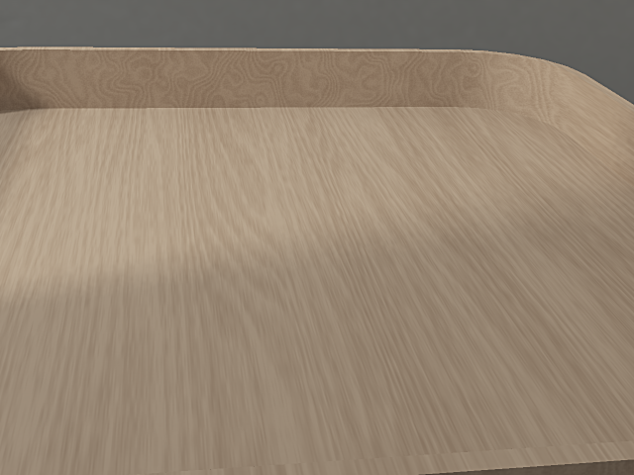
Is point (46,126) out past 27 in from the camera?
Answer:
No
Can you see whether point (615,86) or point (251,383) is farther from the camera?
Answer:
point (615,86)
camera to point (559,58) distance pls
Answer in inches. Digits only.
Answer:
21.3
From where this photo was taken, how far away is point (93,459) in inches? Digits only.
Answer:
7.3
Point (321,246) and point (364,153): which is further from the camera?
Answer:
point (364,153)
